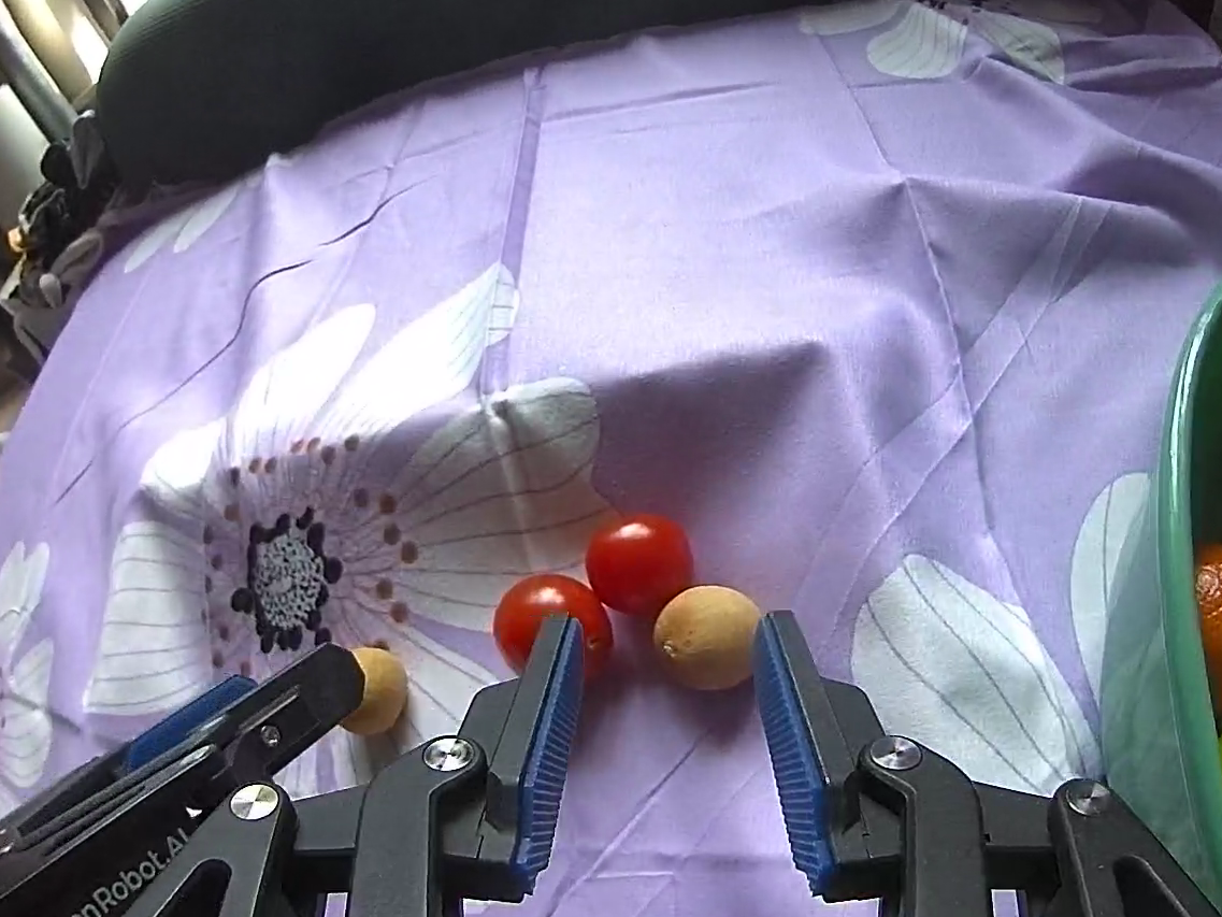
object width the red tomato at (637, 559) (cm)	2.7
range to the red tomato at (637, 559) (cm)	16.6
